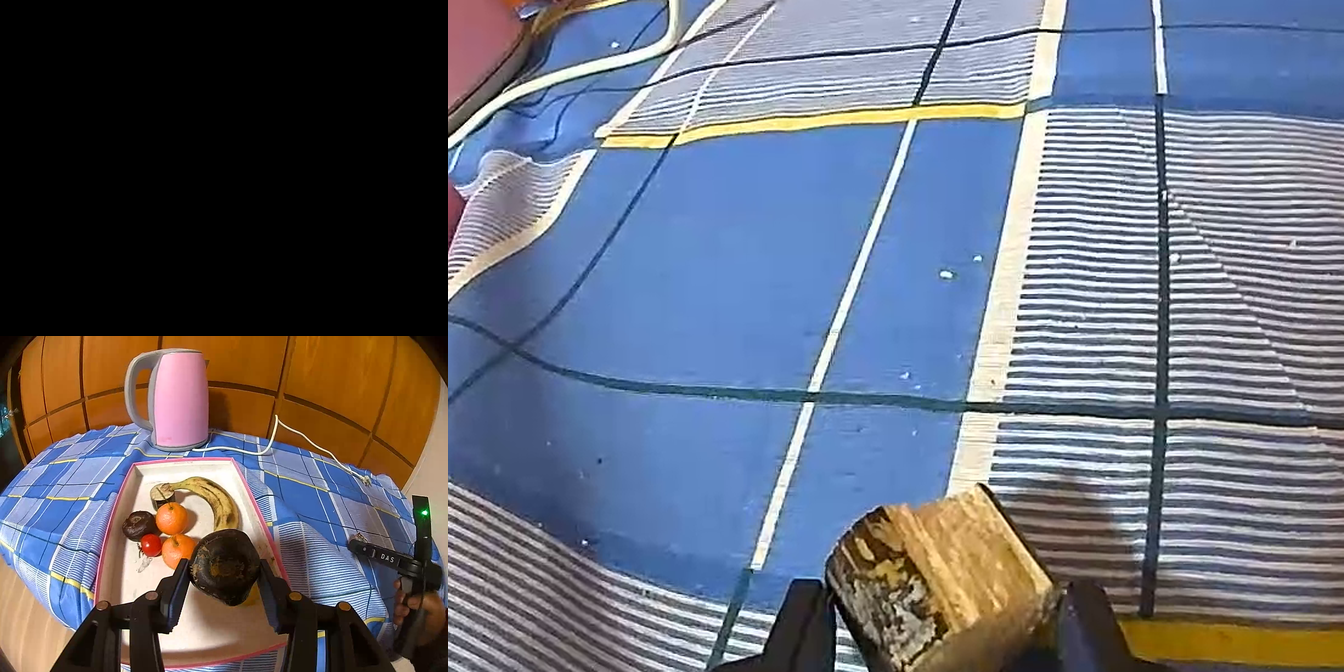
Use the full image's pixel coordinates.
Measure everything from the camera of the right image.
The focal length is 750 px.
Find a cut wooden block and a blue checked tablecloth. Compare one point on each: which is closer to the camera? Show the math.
Cut wooden block: pixel (943, 606), depth: about 10.2 cm
Blue checked tablecloth: pixel (1325, 284), depth: about 15.2 cm
Depths: 10.2 < 15.2
Answer: cut wooden block
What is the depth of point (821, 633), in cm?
10.7
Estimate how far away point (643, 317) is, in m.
0.195
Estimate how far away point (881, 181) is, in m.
0.208
